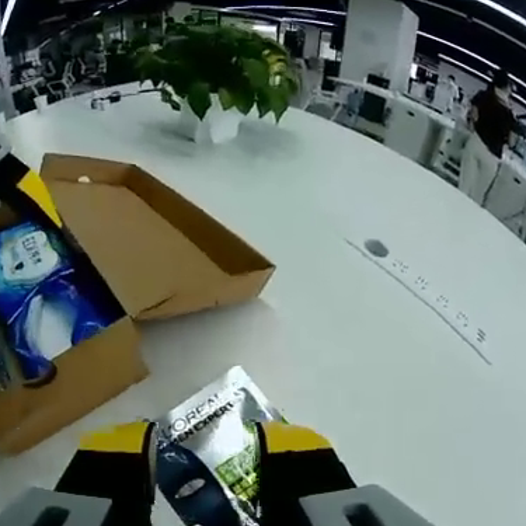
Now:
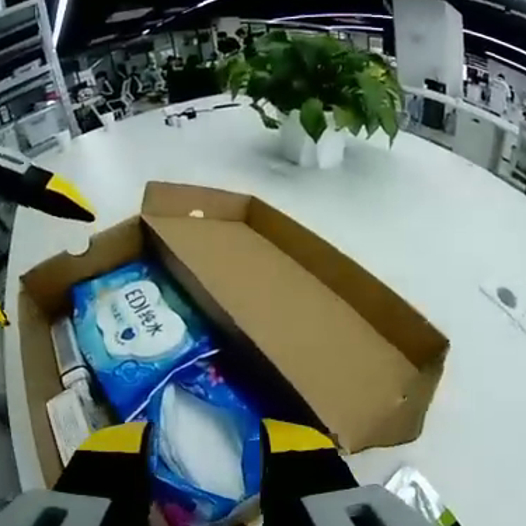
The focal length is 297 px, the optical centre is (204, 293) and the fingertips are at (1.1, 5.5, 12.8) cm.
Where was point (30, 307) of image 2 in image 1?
out of view
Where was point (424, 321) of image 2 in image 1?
[251, 250]
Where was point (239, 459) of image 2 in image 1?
[70, 336]
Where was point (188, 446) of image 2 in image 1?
[42, 331]
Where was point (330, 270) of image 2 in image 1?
[180, 217]
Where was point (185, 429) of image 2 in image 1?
[43, 321]
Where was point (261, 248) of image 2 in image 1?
[132, 204]
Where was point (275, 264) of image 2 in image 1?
[137, 214]
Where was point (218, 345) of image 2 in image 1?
[74, 267]
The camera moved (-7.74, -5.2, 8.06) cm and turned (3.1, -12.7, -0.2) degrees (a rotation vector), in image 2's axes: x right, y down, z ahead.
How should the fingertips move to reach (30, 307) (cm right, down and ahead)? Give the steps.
Match in image 1: out of view, so can't triangulate
Depth ≈ 26.9 cm
Right of the camera ≈ -18.1 cm
Down from the camera ≈ 1.5 cm
Offset = (right, down, depth) − fingertips = (-18.1, 1.5, 26.9) − (1.1, 5.5, 12.8) = (-19.2, -4.0, 14.1) cm
Between the fingers? no
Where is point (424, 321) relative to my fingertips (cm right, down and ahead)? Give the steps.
Match in image 1: (251, 250)
Lens distortion: too large to triangulate
Depth ≈ 20.8 cm
Right of the camera ≈ 19.4 cm
Down from the camera ≈ 2.5 cm
Offset = (right, down, depth) − fingertips = (19.4, 2.5, 20.8) − (1.1, 5.5, 12.8) = (18.3, -3.0, 8.0) cm
Between the fingers? no
